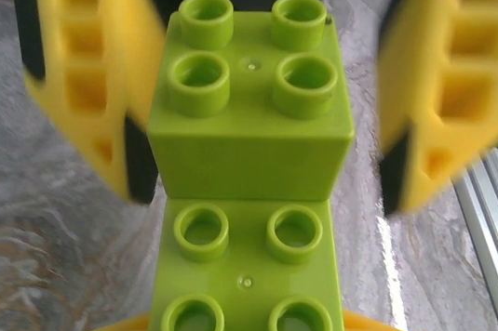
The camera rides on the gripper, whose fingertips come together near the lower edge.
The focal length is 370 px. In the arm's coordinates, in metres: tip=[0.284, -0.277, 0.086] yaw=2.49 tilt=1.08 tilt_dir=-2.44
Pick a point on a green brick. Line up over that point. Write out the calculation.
Green brick: pixel (228, 140)
Going straight down, the gripper lands at: (243, 329)
Error right in the picture ≈ -0.022 m
Error up in the picture ≈ 0.016 m
Picture right, in the arm's axes = (cos(yaw), sin(yaw)) = (cos(2.49), sin(2.49)) = (-0.795, 0.606)
Picture up, in the arm's axes = (-sin(yaw), cos(yaw)) = (-0.606, -0.795)
Move = error right × picture right + error up × picture up = -0.022 × (-0.795, 0.606) + 0.016 × (-0.606, -0.795) = (0.008, -0.026) m
Goal = tip + move = (0.284, -0.277) + (0.008, -0.026) = (0.292, -0.303) m
Length of the move = √(0.008² + (-0.026)²) = 0.027 m
Already lined up (within 0.02 m)? 0.027 ≥ 0.02, so no
